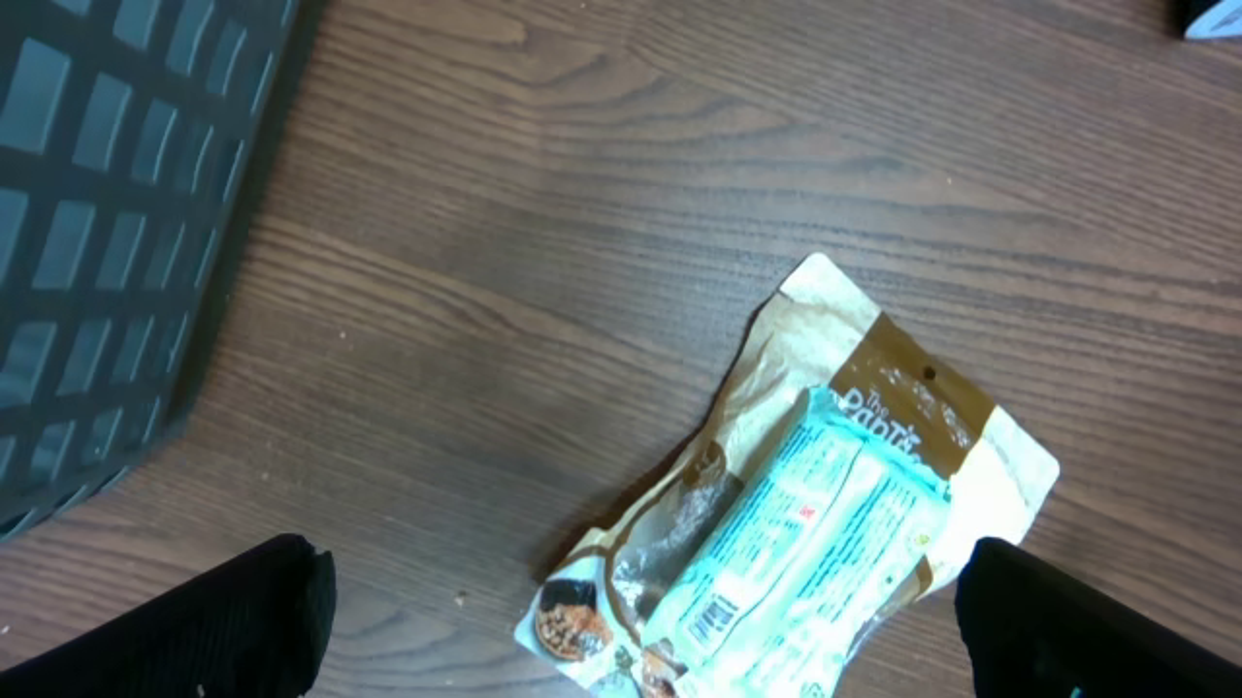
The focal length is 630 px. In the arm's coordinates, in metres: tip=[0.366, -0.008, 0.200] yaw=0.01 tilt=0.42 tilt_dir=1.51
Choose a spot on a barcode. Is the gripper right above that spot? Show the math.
Barcode: at (713, 621)
Spot straight below the gripper: (609, 405)
Error right in the image ≈ 0.043 m
Error up in the image ≈ -0.082 m
Image right, in the arm's axes = (cos(yaw), sin(yaw)) = (cos(0.01), sin(0.01)) = (1.000, 0.010)
Image up, in the arm's axes = (-sin(yaw), cos(yaw)) = (-0.010, 1.000)
Move = error right · image right + error up · image up = 0.043 · (1.000, 0.010) + (-0.082) · (-0.010, 1.000) = (0.044, -0.082) m
Target = tip + move = (0.366, -0.008) + (0.044, -0.082) = (0.410, -0.090) m
Length of the move = √(0.044² + (-0.082)²) = 0.093 m
Lined up (within 0.02 m)? 0.093 ≥ 0.02, so no
